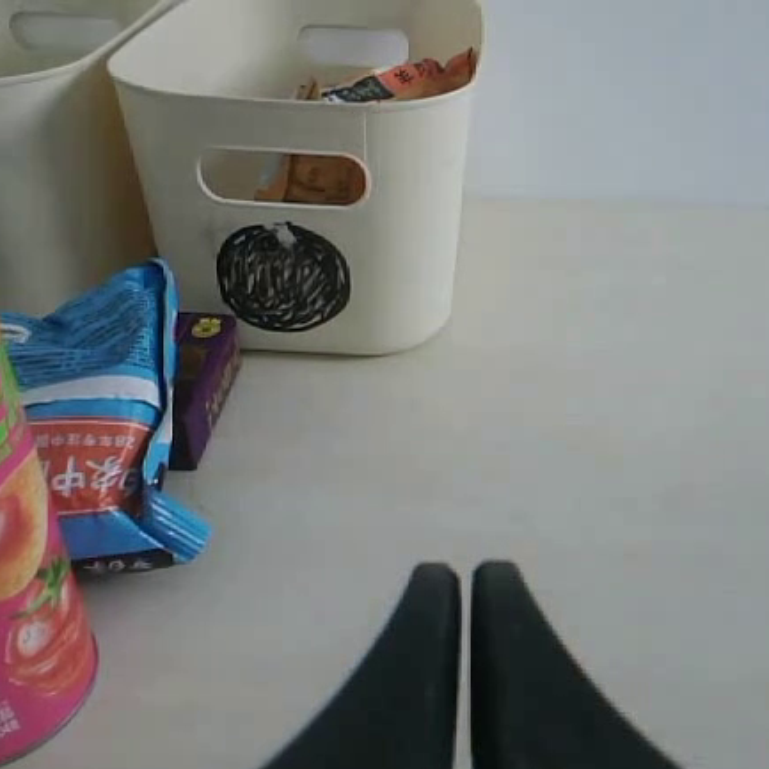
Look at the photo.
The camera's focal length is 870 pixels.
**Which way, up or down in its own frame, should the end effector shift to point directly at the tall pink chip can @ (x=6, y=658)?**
down

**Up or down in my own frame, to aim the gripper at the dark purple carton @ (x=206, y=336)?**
down

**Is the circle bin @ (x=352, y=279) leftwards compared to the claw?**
yep

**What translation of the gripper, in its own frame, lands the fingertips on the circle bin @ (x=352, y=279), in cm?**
5.9 centimetres left, 3.0 centimetres down and 33.2 centimetres forward

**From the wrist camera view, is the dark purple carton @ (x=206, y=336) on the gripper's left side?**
yep

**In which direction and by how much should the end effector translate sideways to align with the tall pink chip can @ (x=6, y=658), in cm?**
13.3 centimetres left

